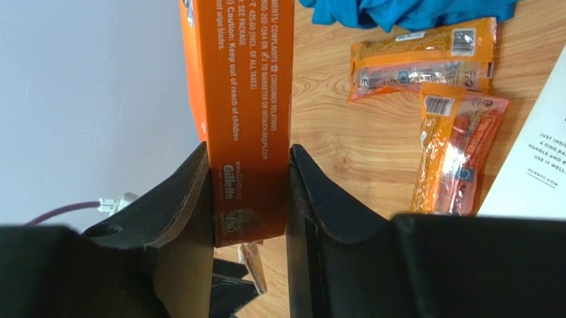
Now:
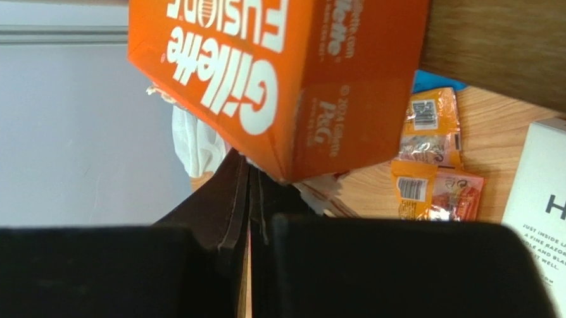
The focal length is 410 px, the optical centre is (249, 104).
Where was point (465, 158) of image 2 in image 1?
[494, 86]
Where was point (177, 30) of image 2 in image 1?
out of view
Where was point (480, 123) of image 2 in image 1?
[516, 53]
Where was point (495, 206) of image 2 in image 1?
[513, 131]
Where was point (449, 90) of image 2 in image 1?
[492, 20]
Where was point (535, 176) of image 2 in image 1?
[562, 88]
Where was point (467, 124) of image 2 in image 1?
[502, 55]
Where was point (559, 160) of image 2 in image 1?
out of view
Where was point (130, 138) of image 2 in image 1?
[160, 66]
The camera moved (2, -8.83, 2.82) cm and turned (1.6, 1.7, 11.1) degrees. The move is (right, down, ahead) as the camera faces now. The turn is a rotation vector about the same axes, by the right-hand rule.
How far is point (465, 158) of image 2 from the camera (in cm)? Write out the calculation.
Match in image 1: (494, 86)
Lens distortion: small
Corrected for the turn = (494, 86) rotated by (-1.6, -1.7, -11.1) degrees = (471, 53)
Parallax in y = 53 − 158 = -105 px
Pixels from centre = 53 − 104 = -51 px
Depth = (focal length × move down − pixels from centre × move ahead) / parallax = (410 × (-8.83) − (-51) × 2.82) / (-105) = (-3620.3 − (-143.82)) / (-105) = -3476.48 / (-105) = 33.1 cm
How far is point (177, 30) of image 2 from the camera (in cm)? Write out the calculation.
Match in image 1: out of view, so can't triangulate
Depth by eye ≈ 12.3 cm
